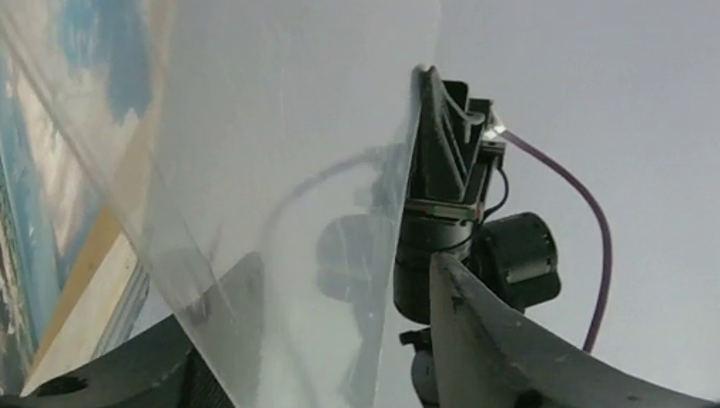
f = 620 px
Query: What distance separates the surface at (535, 377) from the camera? In m, please. Reply in plain English.
Result: 0.075 metres, roughly.
Query: how far away is the surface at (7, 228) from the camera in this shot
In m, please. Reply in plain English.
Result: Roughly 0.219 metres from the viewpoint.
Query: How far from the camera would you say the surface at (446, 83) is? In m, please. Reply in plain English.
Result: I'd estimate 0.494 metres.
Query: Out of the surface at (19, 343) and the surface at (650, 354), which is closer in? Reply in plain English.
Result: The closer one is the surface at (19, 343).
Query: camera to the surface at (682, 347) distance pls
In m, please. Reply in plain English.
Result: 0.735 metres, roughly.
Query: What's the distance to the surface at (576, 303) from the camera position? In m, please. Reply in plain English.
Result: Approximately 0.701 metres.
Query: How far are the surface at (576, 303) and the surface at (7, 228) from each other? In m, please. Reply in plain English.
Result: Around 0.617 metres.
Query: how far between the surface at (535, 377) and the surface at (19, 343)
In m, please. Reply in plain English.
Result: It's about 0.251 metres.
